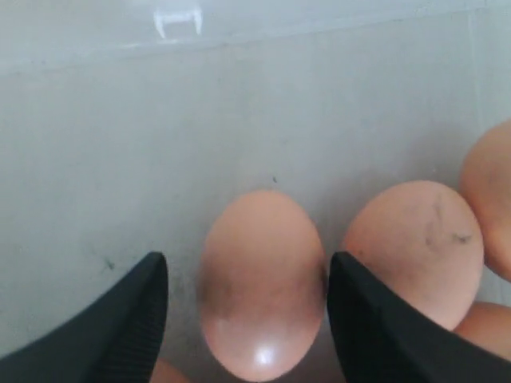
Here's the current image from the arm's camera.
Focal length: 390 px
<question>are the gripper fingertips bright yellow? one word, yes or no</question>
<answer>No</answer>
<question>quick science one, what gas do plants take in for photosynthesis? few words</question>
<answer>Carbon dioxide</answer>
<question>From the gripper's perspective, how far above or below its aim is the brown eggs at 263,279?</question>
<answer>Target offset 0.006 metres up.</answer>
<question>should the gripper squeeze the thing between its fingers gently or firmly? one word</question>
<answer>Gently</answer>
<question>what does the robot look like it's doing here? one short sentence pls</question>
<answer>It seems to be picking up an egg with the gripper.</answer>
